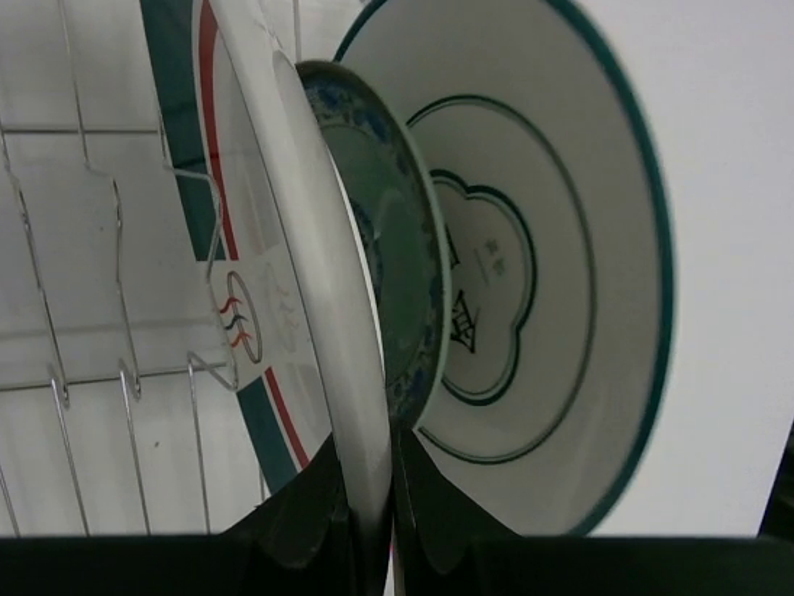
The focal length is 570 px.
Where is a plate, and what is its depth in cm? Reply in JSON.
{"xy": [381, 170], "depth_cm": 18.5}
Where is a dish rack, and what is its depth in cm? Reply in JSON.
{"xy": [73, 409], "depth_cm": 29.1}
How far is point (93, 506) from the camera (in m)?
0.312
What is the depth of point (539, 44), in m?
0.145
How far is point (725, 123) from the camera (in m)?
0.354
